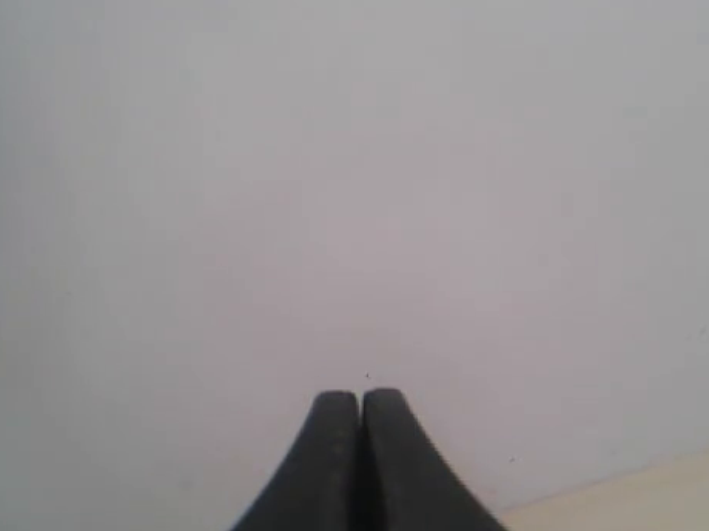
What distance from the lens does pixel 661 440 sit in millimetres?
688

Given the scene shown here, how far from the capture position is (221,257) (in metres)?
0.73

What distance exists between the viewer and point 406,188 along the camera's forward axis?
668mm

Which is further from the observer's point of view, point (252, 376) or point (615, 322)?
point (252, 376)

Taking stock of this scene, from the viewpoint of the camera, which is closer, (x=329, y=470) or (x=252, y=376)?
(x=329, y=470)

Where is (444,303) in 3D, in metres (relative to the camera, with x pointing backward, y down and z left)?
(-0.692, 0.035, -0.082)

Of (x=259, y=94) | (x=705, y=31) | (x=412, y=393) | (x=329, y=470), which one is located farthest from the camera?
(x=412, y=393)

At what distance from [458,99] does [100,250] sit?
0.38 meters

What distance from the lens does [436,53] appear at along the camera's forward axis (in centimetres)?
62.6

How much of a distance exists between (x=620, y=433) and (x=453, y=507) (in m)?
0.66

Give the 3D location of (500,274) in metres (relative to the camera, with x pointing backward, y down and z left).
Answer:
(-0.673, 0.008, -0.129)

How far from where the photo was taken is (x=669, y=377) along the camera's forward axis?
670 mm

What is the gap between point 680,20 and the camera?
582 millimetres

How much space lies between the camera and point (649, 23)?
0.59 m

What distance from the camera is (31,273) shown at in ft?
2.55

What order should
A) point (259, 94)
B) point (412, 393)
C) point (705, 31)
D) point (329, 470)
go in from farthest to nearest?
point (412, 393), point (259, 94), point (705, 31), point (329, 470)

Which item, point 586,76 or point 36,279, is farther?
point 36,279

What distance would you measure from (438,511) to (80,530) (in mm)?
867

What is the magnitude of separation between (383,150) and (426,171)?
0.04m

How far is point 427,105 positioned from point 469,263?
145 mm

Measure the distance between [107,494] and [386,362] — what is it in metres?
0.35

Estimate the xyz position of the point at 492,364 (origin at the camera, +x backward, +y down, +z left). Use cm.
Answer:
(-69.9, 9.0, -12.6)

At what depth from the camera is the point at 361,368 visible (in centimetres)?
72.8
